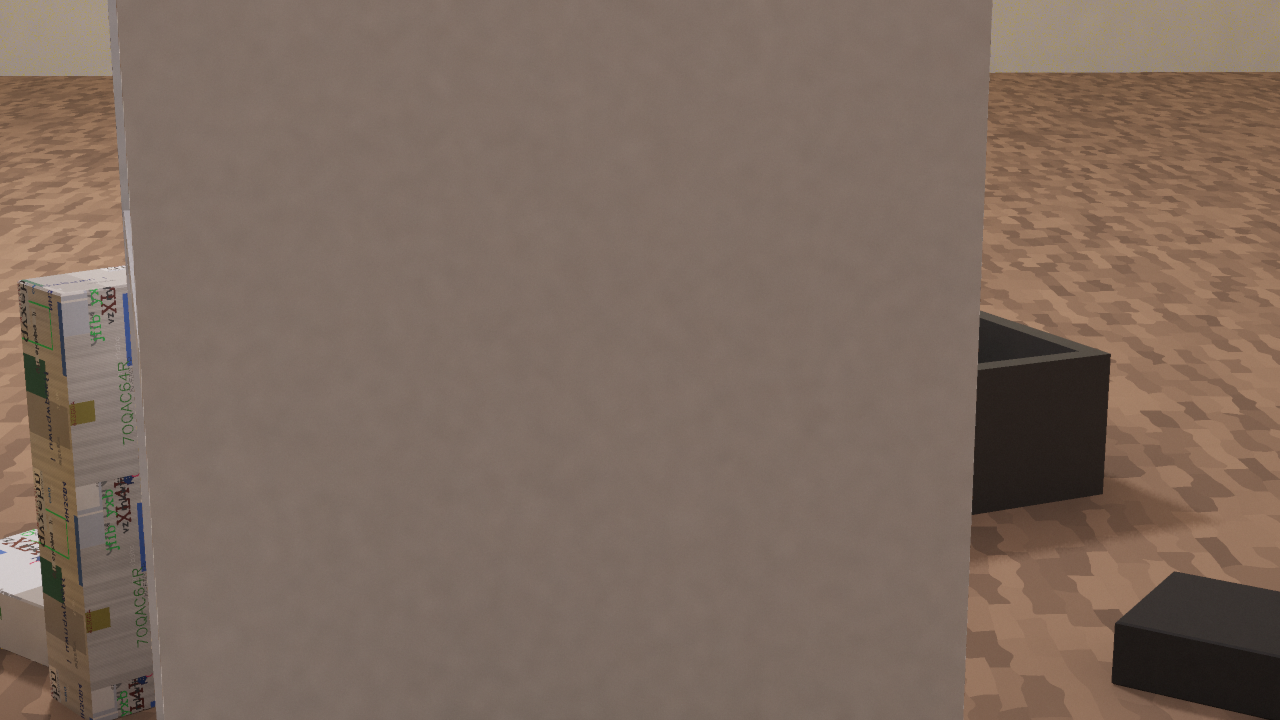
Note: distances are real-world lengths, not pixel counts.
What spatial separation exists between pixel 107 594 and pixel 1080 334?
0.824 meters

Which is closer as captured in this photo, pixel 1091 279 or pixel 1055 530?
pixel 1055 530

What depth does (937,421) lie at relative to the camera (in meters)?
0.408

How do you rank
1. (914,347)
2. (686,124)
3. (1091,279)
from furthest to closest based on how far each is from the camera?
(1091,279)
(914,347)
(686,124)

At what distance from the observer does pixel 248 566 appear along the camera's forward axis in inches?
14.72

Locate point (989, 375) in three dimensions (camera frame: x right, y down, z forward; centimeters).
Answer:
(17.3, 0.8, 93.6)

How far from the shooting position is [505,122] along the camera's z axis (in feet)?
1.206

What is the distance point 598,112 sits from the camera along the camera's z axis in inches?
14.65

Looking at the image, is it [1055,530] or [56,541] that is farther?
[1055,530]

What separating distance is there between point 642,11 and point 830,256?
6.5cm

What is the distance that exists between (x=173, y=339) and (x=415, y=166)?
0.057 m

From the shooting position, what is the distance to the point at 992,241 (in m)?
1.706

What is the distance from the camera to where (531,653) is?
395 millimetres

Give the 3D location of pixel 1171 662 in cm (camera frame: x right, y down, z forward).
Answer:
(20.5, 11.6, 72.9)

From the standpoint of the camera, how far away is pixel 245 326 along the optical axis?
0.363 m

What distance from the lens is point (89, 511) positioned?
2.271 ft

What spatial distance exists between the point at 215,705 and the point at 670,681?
0.095m

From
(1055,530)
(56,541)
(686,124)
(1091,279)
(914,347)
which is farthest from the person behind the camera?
(1091,279)

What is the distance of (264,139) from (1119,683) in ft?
1.624

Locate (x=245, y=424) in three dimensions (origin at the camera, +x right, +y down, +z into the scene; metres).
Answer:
(-0.077, 0.013, 0.367)

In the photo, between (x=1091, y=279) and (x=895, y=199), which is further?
(x=1091, y=279)

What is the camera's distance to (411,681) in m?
0.389

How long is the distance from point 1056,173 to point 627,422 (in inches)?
71.34
